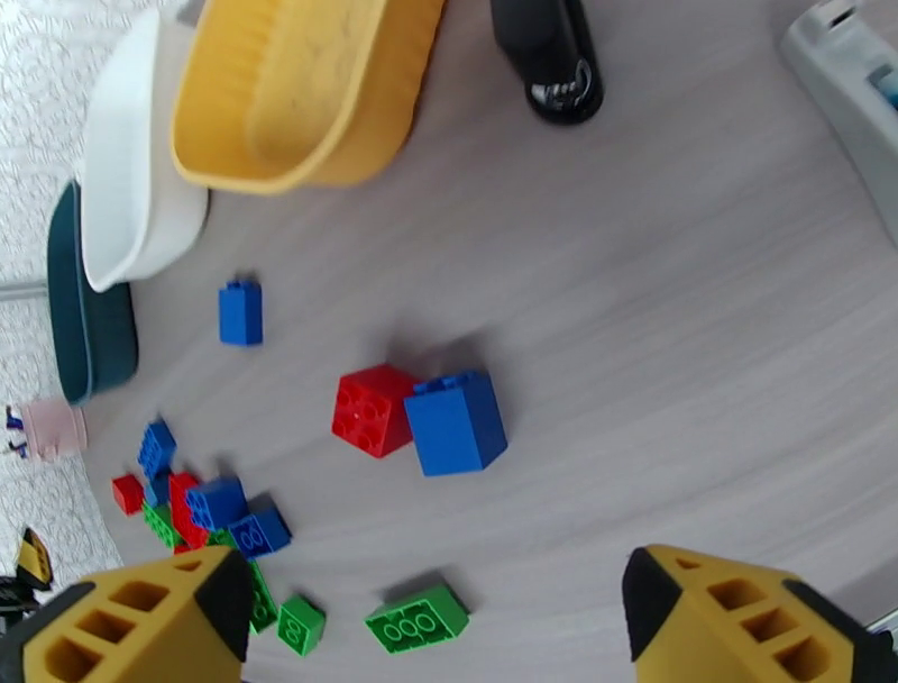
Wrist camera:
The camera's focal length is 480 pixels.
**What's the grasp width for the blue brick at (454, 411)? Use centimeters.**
4.3 cm.

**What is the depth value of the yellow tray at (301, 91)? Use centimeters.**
25.9 cm.

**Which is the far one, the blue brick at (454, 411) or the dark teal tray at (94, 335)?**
The dark teal tray.

